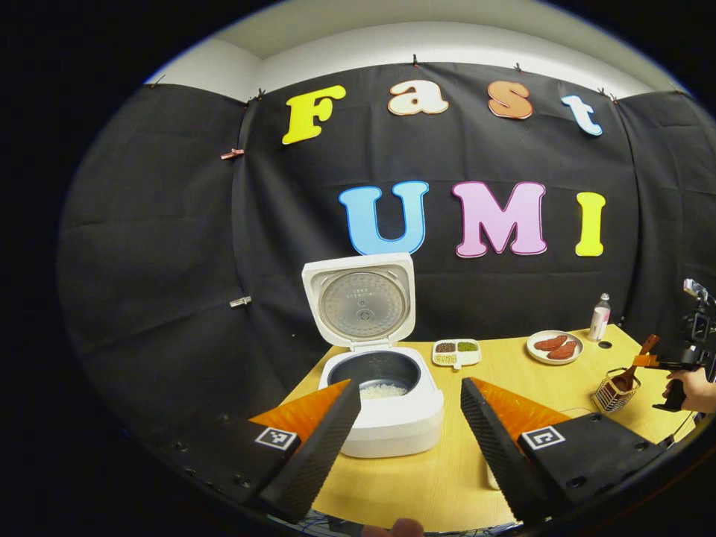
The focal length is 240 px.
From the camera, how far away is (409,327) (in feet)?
1.782

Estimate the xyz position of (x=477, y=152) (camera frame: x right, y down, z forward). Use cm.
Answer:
(40.8, -48.6, 68.8)

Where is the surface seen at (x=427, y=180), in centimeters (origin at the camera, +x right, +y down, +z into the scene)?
(23.6, -36.1, 77.0)

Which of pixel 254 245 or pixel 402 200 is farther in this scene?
pixel 254 245

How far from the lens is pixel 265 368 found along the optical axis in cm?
101.3

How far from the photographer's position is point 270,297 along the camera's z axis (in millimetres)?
1013

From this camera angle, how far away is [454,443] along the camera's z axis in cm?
31.6

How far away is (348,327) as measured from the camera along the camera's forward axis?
0.555m

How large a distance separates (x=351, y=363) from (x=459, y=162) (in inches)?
31.82

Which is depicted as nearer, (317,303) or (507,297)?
(317,303)

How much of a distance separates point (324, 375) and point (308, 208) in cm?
69.8

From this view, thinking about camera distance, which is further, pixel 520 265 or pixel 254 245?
pixel 254 245

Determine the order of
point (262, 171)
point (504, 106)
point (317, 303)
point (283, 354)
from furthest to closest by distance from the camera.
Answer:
1. point (283, 354)
2. point (262, 171)
3. point (504, 106)
4. point (317, 303)

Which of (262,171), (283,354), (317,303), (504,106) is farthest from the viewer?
(283,354)

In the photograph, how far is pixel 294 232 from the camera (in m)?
0.933

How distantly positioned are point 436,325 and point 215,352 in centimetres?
90.6

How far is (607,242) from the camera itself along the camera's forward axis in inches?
22.22

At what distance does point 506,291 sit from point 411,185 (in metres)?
0.566

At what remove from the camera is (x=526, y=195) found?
66.6 centimetres

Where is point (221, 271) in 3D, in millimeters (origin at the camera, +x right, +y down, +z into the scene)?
(-585, 9, 893)

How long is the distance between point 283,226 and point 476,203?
0.746 metres

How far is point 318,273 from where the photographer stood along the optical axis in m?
0.493

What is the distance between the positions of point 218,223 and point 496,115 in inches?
47.96
